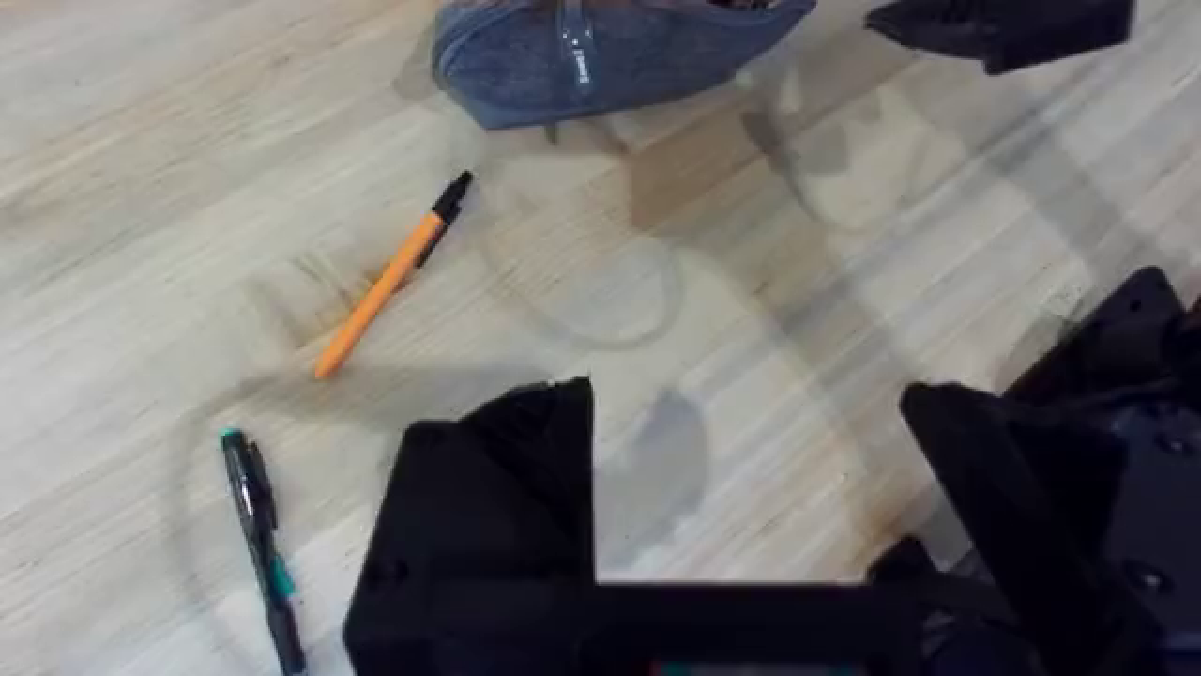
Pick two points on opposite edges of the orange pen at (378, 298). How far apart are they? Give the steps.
Actual size ~ 14.5 cm
Edge pixels: (321, 378), (469, 175)
Size in pixels = sqrt((469 - 321)**2 + (378 - 175)**2) = 251 px
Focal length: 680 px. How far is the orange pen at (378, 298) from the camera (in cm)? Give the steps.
Distance = focal length * actual size / size in pixels = 680 * 14.5 / 251 = 39.3 cm
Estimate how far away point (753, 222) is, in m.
0.467
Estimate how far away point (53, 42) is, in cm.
36.0
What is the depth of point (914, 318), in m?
0.495
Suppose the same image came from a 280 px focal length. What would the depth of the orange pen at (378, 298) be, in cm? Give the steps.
Distance = focal length * actual size / size in pixels = 280 * 14.5 / 251 = 16.2 cm
